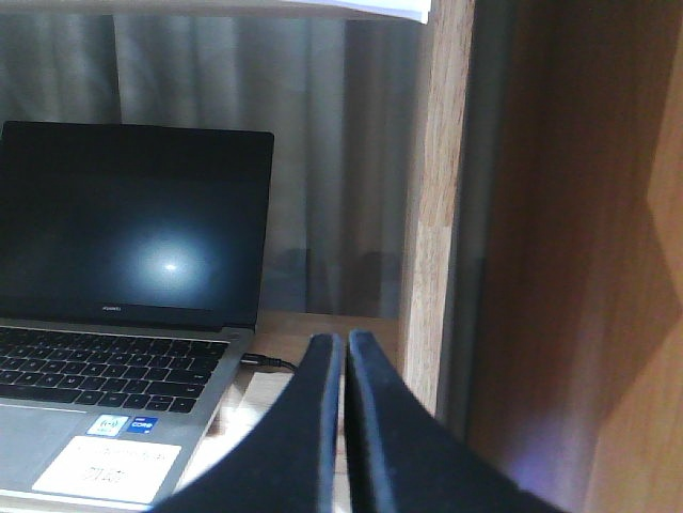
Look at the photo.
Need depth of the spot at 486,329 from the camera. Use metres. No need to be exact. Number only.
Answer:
0.72
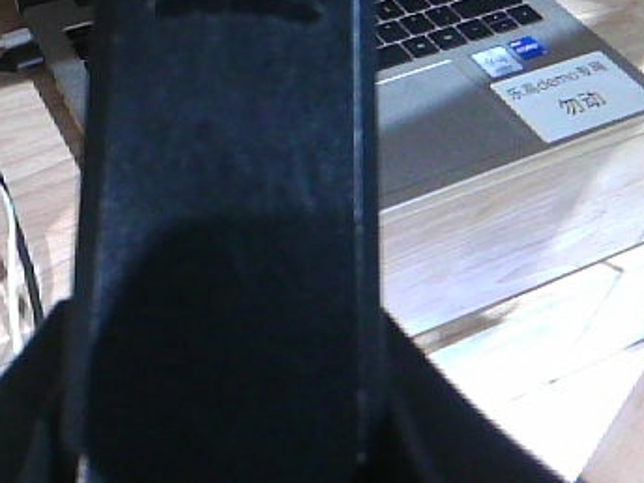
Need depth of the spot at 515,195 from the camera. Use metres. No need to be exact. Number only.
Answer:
0.53
